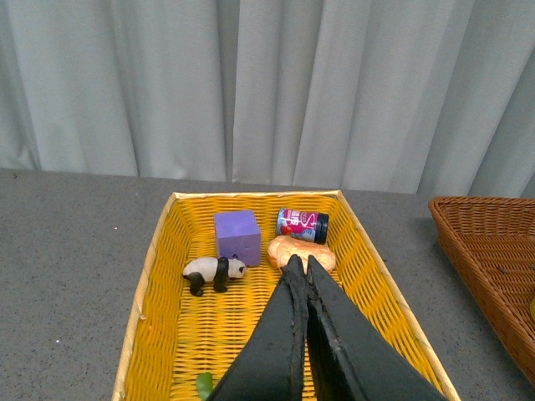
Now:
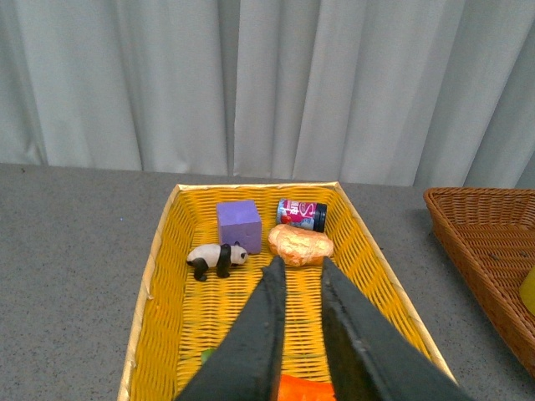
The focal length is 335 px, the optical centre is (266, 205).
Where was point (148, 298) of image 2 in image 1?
[140, 319]
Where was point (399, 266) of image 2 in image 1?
[403, 280]
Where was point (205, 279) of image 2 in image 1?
[201, 294]
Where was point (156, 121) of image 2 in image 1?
[153, 126]
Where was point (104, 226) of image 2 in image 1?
[97, 236]
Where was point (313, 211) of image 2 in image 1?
[315, 222]
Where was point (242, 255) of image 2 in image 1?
[241, 269]
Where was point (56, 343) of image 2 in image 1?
[43, 365]
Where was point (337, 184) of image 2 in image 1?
[339, 192]
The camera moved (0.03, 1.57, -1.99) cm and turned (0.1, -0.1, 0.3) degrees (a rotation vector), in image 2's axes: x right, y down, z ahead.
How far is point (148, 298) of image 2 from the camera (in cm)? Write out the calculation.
In image 1: (140, 319)
Lens distortion: small
Corrected for the turn = (140, 319) rotated by (-0.1, 0.1, -0.3) degrees = (141, 320)
Shift in y = 320 - 298 = 22 px
Pixels from centre = 320 - 205 = 115 px
Depth = (focal length * move down - pixels from centre * move ahead) / shift = (335 * 1.57 - 115 * (-1.99)) / 22 = (525.95 - (-228.85)) / 22 = 754.8 / 22 = 34.3 cm
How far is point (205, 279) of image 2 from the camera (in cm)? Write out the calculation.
In image 1: (201, 294)
Lens distortion: small
Corrected for the turn = (201, 294) rotated by (-0.1, 0.1, -0.3) degrees = (202, 295)
Shift in y = 295 - 279 = 16 px
Pixels from centre = 295 - 205 = 90 px
Depth = (focal length * move down - pixels from centre * move ahead) / shift = (335 * 1.57 - 90 * (-1.99)) / 16 = (525.95 - (-179.1)) / 16 = 705.05 / 16 = 44.1 cm
